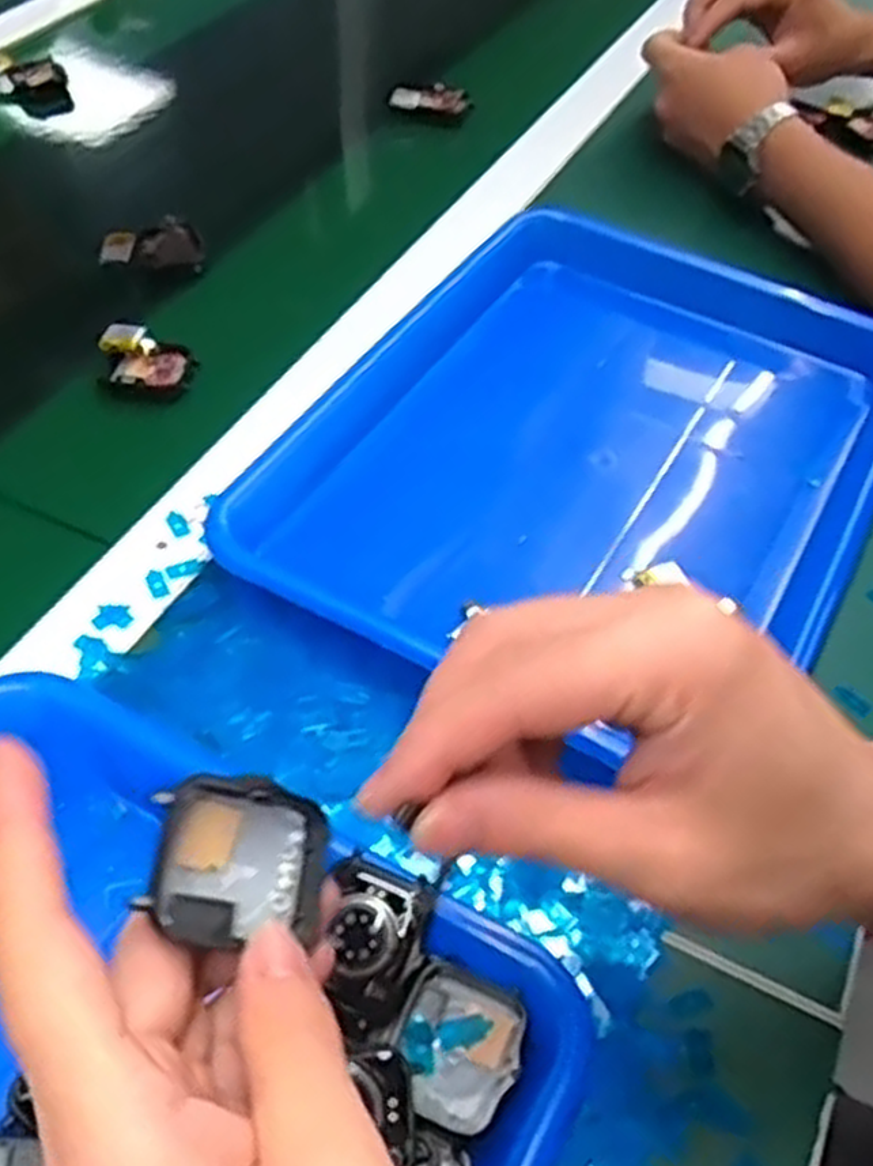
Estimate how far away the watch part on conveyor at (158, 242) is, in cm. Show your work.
Edge pixels: (99, 248), (205, 250)
Physical size ~ 6.3 cm
Size in the image = sqrt((205 - 99)**2 + (250 - 248)**2) = 106 px
Focal length ~ 1020 px
Depth = focal length * physical size / size in the image = 1020 * 6.3 / 106 = 60.6 cm
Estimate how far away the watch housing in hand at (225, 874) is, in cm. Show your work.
Edge pixels: (153, 865), (326, 865)
Physical size ~ 4.1 cm
Size in the image = 326 - 153 = 173 px
Depth = focal length * physical size / size in the image = 1020 * 4.1 / 173 = 24.2 cm
